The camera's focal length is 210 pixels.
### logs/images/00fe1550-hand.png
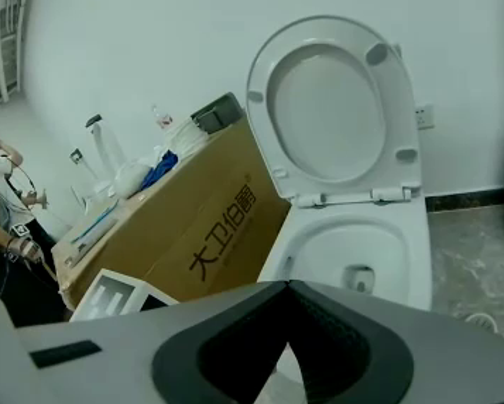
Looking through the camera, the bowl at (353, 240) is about 21 in away.
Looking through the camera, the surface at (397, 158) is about 14 in away.
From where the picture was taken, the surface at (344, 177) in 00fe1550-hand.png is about 18 in away.
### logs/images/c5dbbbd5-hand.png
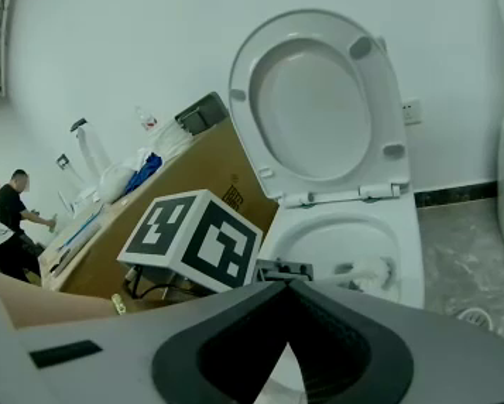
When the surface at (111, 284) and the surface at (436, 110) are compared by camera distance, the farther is the surface at (436, 110).
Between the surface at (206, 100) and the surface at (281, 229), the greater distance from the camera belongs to the surface at (206, 100).
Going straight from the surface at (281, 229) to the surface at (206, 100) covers 19 in.
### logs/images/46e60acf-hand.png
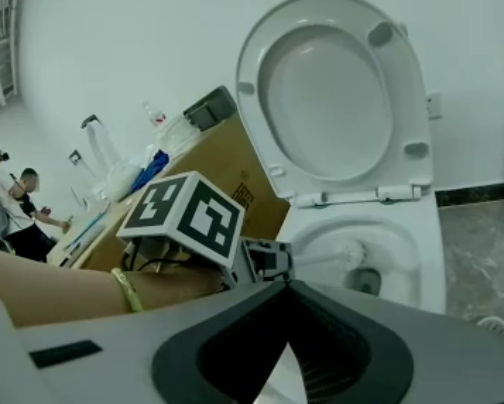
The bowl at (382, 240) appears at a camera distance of 17 in.
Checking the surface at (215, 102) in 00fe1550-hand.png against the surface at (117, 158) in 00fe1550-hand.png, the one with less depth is the surface at (215, 102) in 00fe1550-hand.png.
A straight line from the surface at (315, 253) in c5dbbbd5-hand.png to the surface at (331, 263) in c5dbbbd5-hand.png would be 2 in long.
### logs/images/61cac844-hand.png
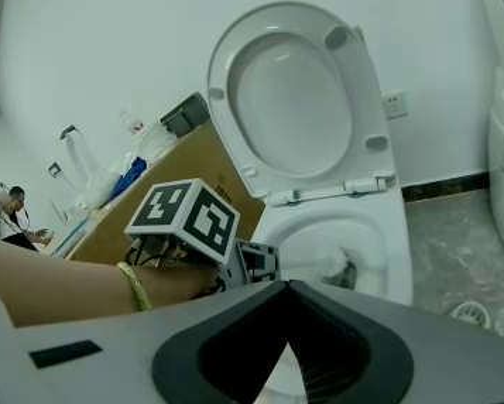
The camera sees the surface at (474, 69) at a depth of 13 in.
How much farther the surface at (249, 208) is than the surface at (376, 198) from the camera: 17 in.
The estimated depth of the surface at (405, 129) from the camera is 22 in.
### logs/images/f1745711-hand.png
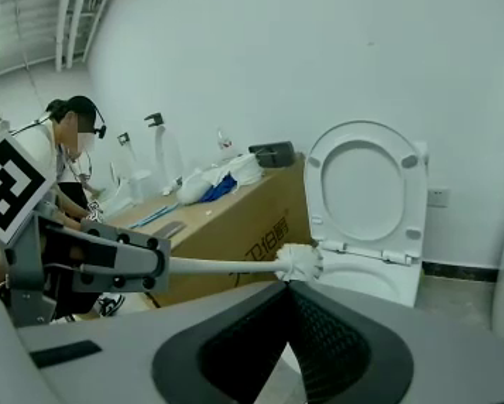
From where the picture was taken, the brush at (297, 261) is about 14 in away.
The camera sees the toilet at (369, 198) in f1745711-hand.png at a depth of 21 in.
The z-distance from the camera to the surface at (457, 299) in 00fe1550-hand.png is 18 in.
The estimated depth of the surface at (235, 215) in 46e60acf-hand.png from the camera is 8 in.
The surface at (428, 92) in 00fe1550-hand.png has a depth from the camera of 18 in.
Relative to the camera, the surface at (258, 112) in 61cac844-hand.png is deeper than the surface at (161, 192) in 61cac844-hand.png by 8 in.
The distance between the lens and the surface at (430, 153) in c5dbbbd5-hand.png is 23 in.
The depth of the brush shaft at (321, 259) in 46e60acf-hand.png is 20 in.
